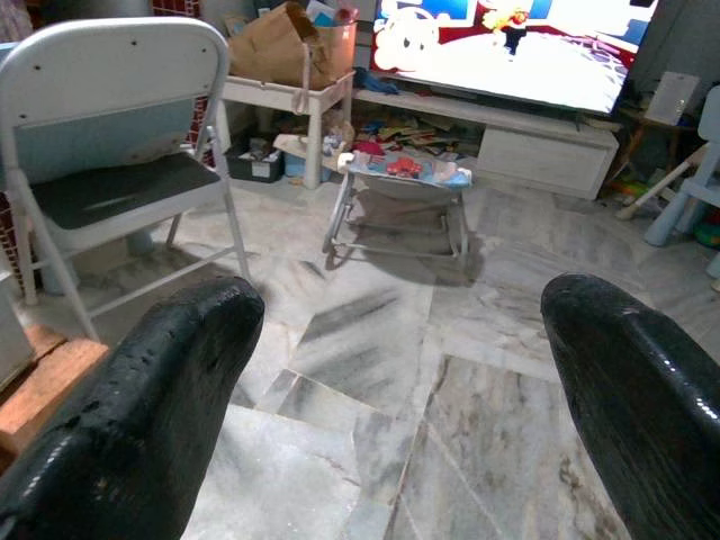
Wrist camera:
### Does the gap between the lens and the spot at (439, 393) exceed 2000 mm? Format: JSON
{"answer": false}

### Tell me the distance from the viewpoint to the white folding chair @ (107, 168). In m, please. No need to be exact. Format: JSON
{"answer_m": 1.02}

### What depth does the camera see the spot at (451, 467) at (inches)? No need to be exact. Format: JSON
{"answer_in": 38}

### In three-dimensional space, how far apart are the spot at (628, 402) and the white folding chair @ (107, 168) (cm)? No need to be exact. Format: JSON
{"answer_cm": 115}

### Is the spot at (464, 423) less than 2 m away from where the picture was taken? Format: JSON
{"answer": true}

